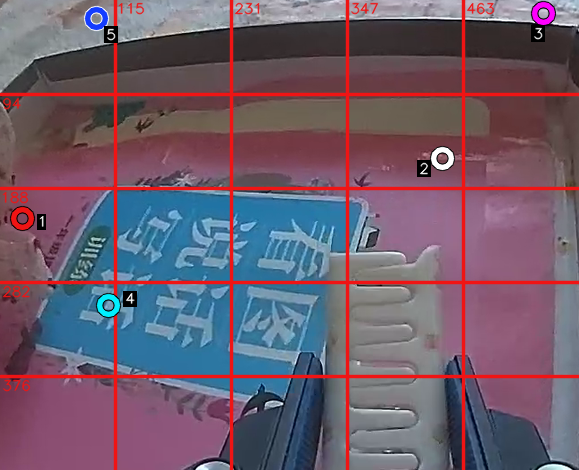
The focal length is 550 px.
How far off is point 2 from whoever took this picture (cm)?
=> 21.0
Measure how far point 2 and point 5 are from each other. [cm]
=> 35.3
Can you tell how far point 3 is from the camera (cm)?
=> 27.5
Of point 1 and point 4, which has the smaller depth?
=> point 4
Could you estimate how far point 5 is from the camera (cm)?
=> 42.8
